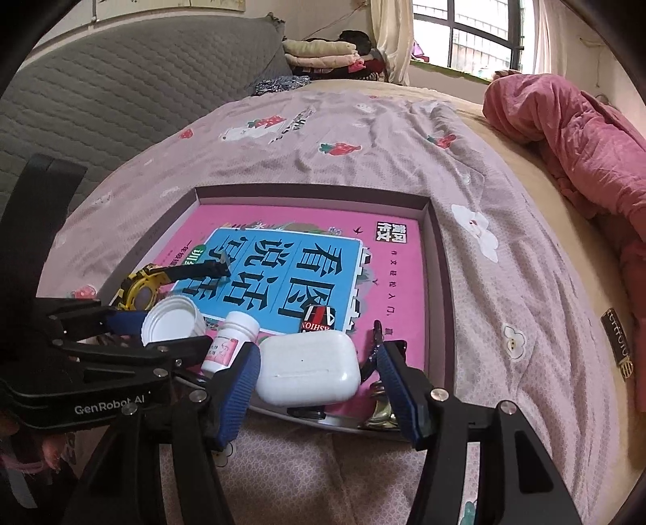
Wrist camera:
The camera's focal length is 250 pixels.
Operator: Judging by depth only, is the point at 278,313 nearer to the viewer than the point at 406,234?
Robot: Yes.
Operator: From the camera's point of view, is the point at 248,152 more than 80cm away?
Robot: No.
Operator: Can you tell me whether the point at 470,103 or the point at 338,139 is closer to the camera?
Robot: point at 338,139
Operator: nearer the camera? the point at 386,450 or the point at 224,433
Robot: point at 224,433
